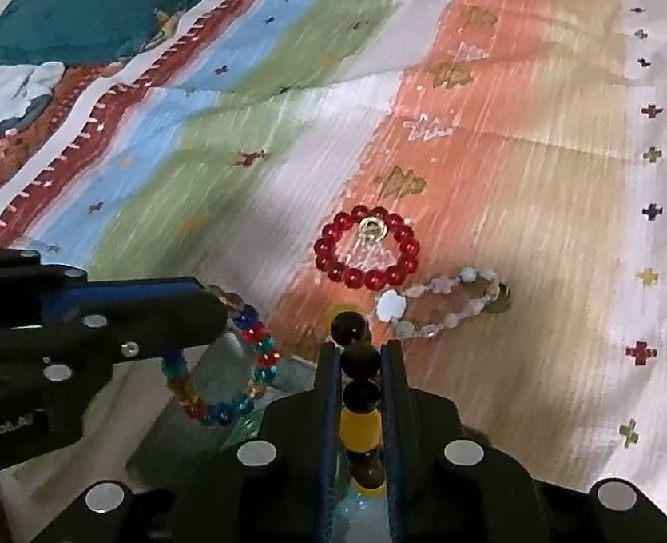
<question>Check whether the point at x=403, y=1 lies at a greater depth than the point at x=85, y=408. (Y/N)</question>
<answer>Y</answer>
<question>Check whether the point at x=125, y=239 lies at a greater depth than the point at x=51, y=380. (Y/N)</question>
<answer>Y</answer>
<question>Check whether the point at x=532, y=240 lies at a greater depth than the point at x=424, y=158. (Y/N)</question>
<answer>N</answer>
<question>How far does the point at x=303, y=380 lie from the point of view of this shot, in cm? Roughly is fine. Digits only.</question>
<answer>24</answer>
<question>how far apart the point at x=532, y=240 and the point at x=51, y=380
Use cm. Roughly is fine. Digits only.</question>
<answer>30</answer>
